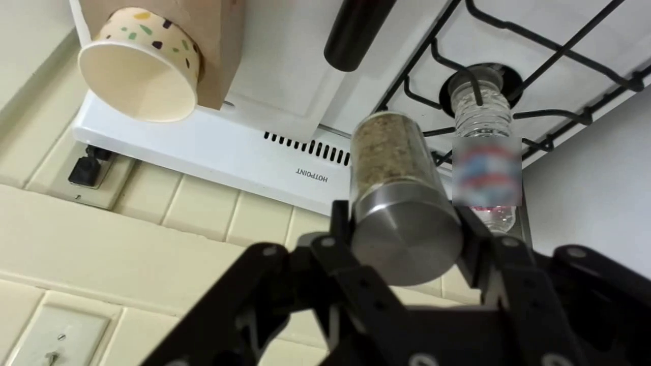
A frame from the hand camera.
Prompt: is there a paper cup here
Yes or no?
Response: yes

